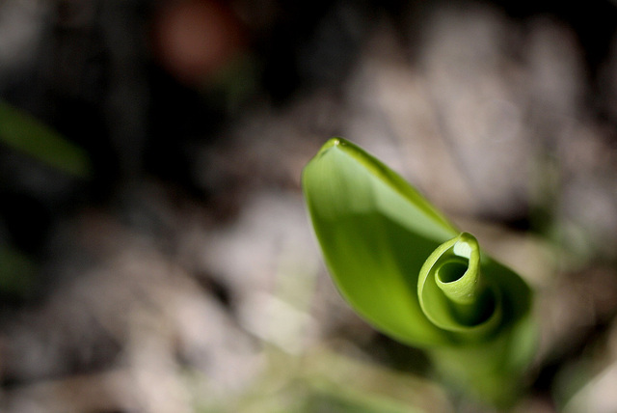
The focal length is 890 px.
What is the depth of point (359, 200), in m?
0.127
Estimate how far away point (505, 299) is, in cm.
13.2
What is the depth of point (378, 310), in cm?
13.4
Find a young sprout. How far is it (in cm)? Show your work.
Pixel: (419, 273)
Edges: (309, 161), (520, 385)
Span in pixels = sqrt((520 - 309)^2 + (385 - 161)^2) = 308 px
Real span ≈ 4.5 cm
Depth = focal length * real span / span in pixels = 890 * 4.5 / 308 = 13.0 cm
